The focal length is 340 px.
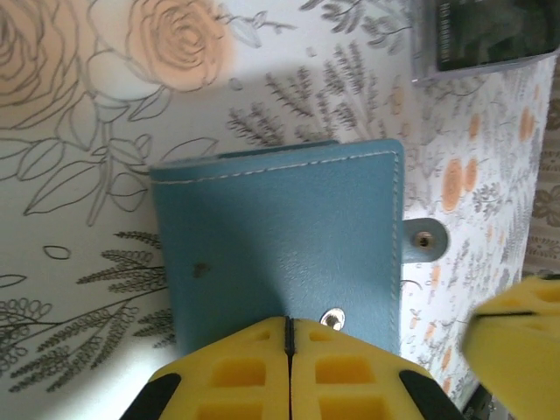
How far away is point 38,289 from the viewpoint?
0.075 meters

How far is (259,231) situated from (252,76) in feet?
0.169

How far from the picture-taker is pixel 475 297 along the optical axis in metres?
0.345

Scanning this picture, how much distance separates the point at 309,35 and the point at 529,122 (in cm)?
40.5

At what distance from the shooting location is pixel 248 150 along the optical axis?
11.0 cm

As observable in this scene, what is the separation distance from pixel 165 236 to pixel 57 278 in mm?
25

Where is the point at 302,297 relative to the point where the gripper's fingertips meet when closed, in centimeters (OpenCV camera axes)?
(0.4, -1.0, 0.1)

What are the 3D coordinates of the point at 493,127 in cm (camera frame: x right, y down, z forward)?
(18.7, -7.4, 30.0)

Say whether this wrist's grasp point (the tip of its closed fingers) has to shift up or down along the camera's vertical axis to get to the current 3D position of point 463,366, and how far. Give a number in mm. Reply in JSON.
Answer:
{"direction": "down", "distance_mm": 128}

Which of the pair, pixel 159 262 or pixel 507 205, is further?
pixel 507 205

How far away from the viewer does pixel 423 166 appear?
20.8 centimetres

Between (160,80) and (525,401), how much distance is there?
0.122 meters

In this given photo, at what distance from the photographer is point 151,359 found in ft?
0.318

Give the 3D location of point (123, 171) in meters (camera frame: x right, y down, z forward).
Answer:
(-0.039, -0.010, 0.084)

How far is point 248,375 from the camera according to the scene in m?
0.071

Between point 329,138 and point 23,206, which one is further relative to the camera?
point 329,138

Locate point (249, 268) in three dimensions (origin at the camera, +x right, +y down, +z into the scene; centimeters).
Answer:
(-0.9, 1.5, 8.9)

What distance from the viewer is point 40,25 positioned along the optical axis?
0.068m

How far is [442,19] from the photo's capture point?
17.0 cm

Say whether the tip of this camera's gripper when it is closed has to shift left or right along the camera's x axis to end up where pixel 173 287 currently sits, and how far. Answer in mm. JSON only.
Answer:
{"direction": "left", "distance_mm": 30}

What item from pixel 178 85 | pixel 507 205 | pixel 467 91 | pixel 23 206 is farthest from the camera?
pixel 507 205

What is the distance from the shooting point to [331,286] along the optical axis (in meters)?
0.098

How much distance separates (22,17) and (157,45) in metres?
0.027

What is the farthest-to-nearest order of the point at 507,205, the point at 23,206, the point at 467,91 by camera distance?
the point at 507,205 > the point at 467,91 > the point at 23,206

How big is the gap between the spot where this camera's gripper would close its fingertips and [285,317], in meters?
0.008

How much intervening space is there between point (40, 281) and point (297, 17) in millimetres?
109

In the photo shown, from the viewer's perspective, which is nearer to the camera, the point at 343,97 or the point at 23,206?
the point at 23,206
